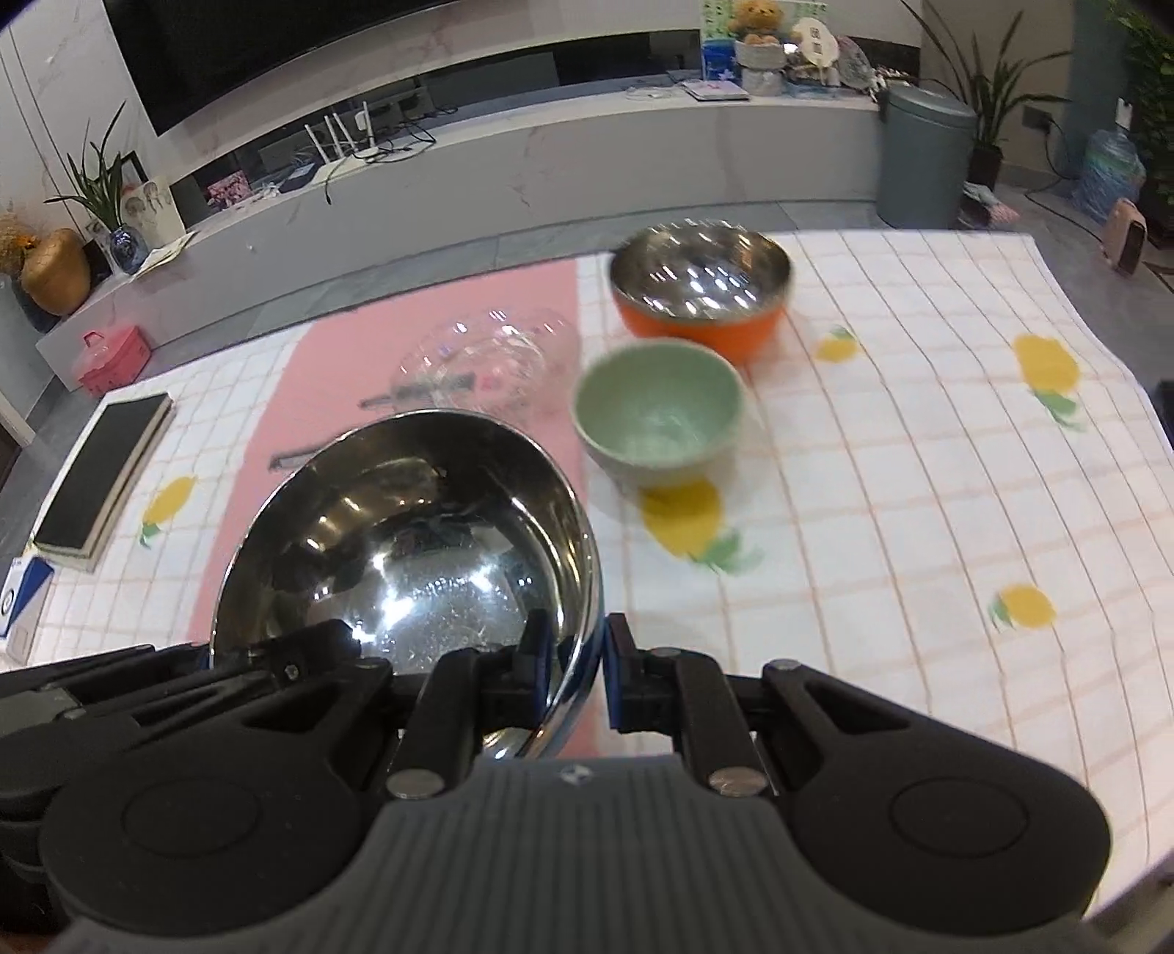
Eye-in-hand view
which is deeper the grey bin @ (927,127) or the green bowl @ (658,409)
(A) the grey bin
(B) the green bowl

A

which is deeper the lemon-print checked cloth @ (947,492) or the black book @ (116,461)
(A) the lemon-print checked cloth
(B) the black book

B

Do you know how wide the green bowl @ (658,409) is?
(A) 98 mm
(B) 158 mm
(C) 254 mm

A

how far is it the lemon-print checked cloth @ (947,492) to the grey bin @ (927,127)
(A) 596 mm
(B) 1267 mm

B

